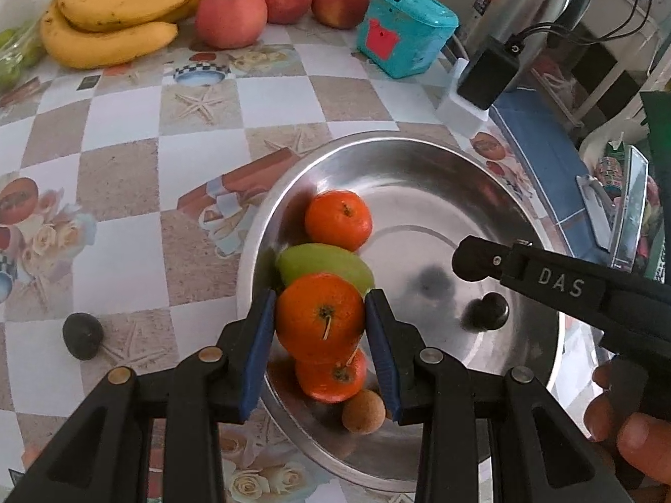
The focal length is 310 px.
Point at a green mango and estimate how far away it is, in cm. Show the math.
Pixel: (311, 260)
Edges: (275, 261), (372, 272)
Size in the image = √((372 - 275)² + (272 - 261)²) = 98 px
Physical size ≈ 5.2 cm
Distance = focal length · physical size / size in the image = 310 · 5.2 / 98 = 16.4 cm
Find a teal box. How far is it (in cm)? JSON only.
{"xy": [405, 30], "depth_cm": 25.6}
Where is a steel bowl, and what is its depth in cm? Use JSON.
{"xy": [412, 149], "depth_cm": 22.1}
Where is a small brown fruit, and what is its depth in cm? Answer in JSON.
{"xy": [363, 411], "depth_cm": 13.6}
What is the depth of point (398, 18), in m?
0.251
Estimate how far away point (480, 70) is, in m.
0.242
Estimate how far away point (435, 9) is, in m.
0.248
